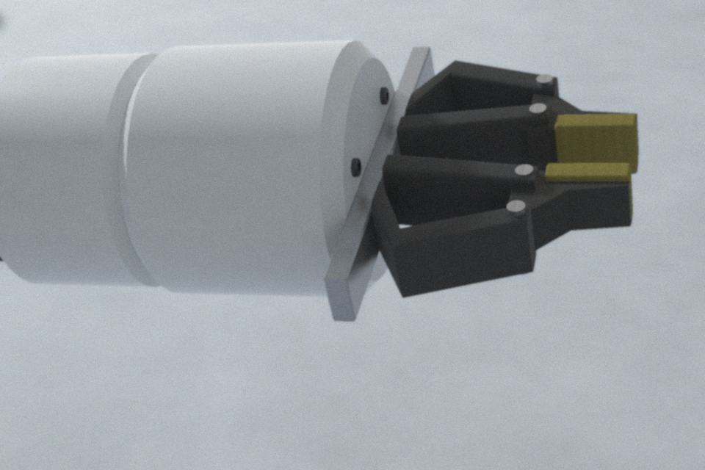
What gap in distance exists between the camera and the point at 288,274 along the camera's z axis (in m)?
0.33

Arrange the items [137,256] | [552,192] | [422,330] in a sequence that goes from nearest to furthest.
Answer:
[552,192]
[137,256]
[422,330]

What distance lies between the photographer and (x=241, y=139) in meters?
0.32

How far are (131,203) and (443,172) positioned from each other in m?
0.08

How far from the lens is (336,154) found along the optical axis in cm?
31.6

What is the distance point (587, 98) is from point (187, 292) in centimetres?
44.8

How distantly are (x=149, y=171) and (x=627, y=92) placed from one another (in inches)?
19.26

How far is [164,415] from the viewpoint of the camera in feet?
1.68

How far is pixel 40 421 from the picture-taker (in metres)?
0.51

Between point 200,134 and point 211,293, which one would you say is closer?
point 200,134

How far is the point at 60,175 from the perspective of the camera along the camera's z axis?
336 millimetres

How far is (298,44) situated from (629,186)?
0.10 m

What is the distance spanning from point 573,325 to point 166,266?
274 mm

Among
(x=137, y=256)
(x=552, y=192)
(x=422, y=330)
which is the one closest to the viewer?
(x=552, y=192)

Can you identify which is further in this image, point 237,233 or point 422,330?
point 422,330

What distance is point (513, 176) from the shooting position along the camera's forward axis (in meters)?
0.32

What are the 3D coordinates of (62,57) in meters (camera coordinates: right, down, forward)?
(-0.083, -0.051, 0.363)

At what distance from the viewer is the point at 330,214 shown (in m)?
0.32

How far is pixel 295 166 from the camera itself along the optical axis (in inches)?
12.41

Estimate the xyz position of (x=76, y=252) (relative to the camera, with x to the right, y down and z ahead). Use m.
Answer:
(-0.075, 0.005, 0.345)

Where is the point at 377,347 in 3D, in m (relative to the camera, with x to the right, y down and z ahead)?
(0.011, 0.049, 0.551)

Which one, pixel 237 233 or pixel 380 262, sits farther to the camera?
pixel 380 262
